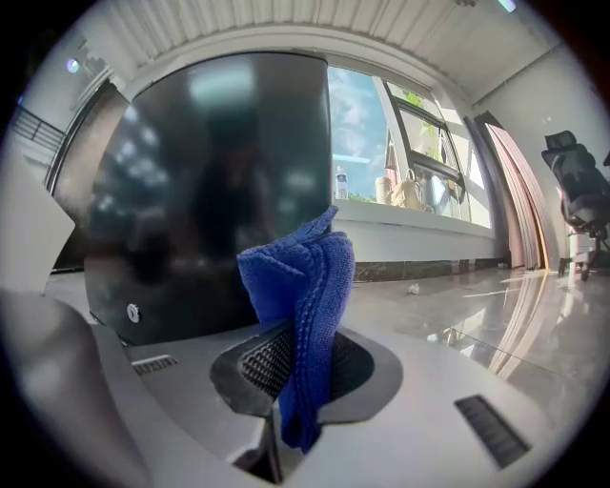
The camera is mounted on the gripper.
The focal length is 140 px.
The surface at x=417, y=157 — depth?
1058 mm
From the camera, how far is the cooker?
not in view
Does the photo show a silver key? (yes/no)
no
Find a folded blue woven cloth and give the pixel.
x=300, y=282
